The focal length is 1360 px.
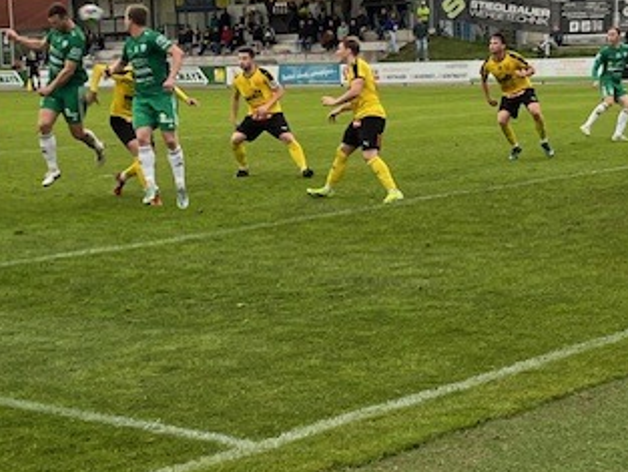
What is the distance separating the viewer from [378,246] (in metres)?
11.9

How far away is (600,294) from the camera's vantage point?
30.5 feet

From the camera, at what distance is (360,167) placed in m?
19.6

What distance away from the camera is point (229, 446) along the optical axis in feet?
19.5

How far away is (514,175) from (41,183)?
250 inches

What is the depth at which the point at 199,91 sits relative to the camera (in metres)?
54.1

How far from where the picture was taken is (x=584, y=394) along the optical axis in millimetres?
6603

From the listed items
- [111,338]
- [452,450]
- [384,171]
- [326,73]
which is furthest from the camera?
[326,73]

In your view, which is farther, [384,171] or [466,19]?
[466,19]

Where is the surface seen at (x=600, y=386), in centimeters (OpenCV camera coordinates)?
(141, 74, 674)

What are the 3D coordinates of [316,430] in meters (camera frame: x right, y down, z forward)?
(0.01, 0.87, 6.12)

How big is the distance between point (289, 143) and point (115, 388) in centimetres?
1134

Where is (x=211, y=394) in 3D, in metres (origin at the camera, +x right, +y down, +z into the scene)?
(-0.52, 0.80, 6.89)

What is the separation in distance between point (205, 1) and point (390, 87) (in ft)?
87.4

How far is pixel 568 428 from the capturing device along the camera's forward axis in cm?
601

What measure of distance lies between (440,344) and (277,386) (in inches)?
50.1

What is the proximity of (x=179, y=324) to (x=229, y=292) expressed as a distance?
1146 mm

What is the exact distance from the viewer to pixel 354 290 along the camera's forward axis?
980 cm

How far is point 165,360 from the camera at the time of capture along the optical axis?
7.69m

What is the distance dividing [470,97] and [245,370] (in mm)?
34519

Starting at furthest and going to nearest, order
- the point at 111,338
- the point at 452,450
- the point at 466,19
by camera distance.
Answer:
the point at 466,19 > the point at 111,338 > the point at 452,450

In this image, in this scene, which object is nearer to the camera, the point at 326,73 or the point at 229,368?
the point at 229,368
